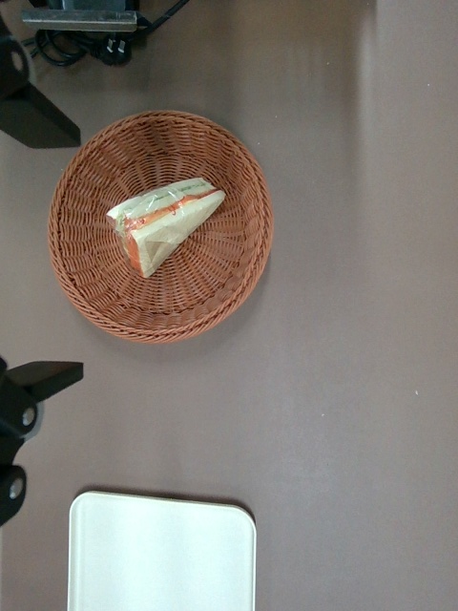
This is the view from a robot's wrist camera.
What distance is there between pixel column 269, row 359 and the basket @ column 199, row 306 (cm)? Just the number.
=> 11.6
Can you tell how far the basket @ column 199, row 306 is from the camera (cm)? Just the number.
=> 48.7
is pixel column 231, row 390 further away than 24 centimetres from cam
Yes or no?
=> yes
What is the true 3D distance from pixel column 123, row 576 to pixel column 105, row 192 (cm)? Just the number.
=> 53.5
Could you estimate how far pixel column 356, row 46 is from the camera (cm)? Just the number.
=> 48.3
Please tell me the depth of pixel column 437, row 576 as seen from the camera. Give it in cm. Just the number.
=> 45.8
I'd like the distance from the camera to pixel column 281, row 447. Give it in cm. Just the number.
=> 48.8
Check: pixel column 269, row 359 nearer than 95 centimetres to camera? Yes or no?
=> yes
